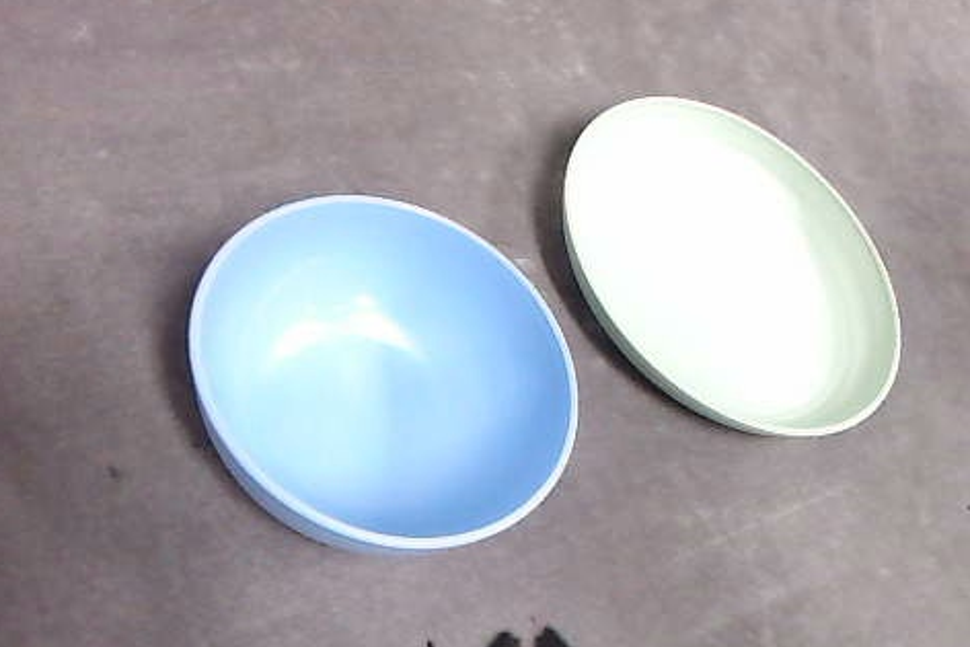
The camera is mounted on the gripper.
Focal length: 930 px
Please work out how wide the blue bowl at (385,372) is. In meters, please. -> 0.139
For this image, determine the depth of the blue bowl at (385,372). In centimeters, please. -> 36.8
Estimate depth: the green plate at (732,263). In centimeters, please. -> 50.1
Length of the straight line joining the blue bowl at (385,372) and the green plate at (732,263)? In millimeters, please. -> 223
